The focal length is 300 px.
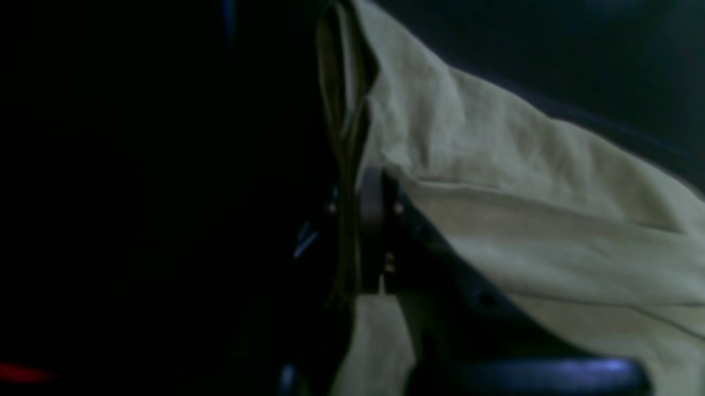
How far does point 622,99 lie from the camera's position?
204 millimetres

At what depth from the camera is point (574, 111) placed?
191 millimetres

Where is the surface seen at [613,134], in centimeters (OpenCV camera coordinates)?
(17.1, -4.5, 19.8)

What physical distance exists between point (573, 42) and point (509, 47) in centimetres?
5.4

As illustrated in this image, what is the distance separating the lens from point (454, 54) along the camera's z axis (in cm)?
17.0

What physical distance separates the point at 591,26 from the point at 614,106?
5.8 cm

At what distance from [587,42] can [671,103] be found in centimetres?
8.8

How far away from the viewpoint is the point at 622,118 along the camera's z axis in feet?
0.664

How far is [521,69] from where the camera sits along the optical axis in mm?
183

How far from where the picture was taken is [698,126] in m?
0.225

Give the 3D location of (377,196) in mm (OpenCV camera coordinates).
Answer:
(6, -2, 99)

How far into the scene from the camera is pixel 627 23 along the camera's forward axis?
0.705 ft

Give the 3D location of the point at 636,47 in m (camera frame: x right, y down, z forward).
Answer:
(0.203, -0.113, 0.215)

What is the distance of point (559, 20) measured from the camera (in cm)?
19.6

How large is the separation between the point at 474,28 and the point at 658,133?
6.29 inches

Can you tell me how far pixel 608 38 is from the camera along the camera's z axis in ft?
0.679

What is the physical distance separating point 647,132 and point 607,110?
0.040 m

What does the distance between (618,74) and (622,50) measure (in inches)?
0.83
